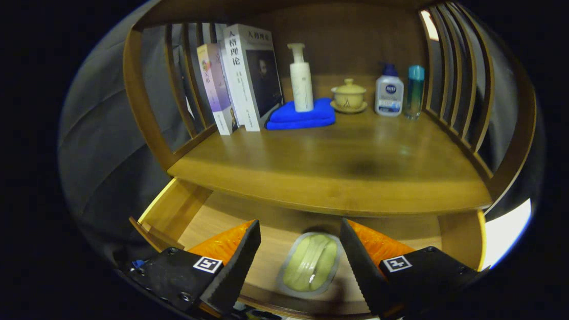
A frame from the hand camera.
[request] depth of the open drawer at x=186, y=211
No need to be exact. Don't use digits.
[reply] Three hundred five millimetres.
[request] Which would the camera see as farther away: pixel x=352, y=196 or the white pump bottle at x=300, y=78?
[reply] The white pump bottle at x=300, y=78.
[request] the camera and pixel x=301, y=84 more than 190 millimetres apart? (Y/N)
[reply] Y.
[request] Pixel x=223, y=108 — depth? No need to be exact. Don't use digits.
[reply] Three hundred nineteen millimetres.
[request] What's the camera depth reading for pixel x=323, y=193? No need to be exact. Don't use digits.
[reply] One hundred seventy-one millimetres.
